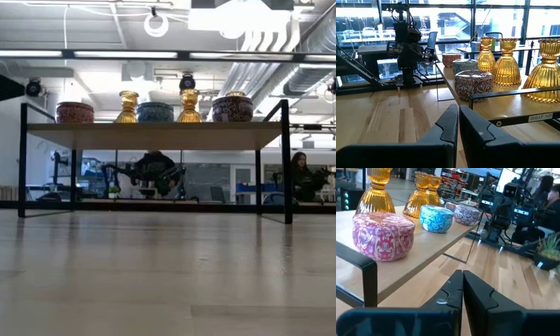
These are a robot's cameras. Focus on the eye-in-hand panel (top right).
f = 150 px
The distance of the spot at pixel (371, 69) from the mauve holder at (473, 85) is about 1.003 metres.
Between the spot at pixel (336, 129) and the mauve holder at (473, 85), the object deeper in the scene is the spot at pixel (336, 129).
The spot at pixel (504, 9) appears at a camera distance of 3.575 metres.
